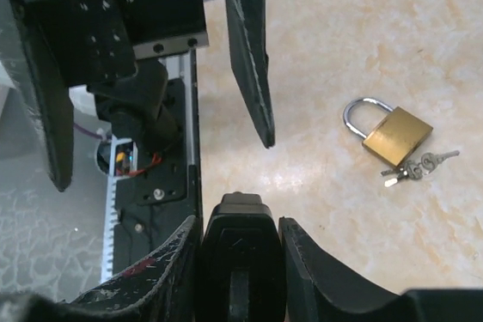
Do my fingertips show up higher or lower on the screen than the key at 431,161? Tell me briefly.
The fingertips are lower in the camera image.
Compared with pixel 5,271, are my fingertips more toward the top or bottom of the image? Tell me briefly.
The fingertips are closer to the top edge than pixel 5,271.
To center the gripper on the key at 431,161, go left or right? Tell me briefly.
right
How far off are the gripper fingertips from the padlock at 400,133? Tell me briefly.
I'd put it at 0.339m.
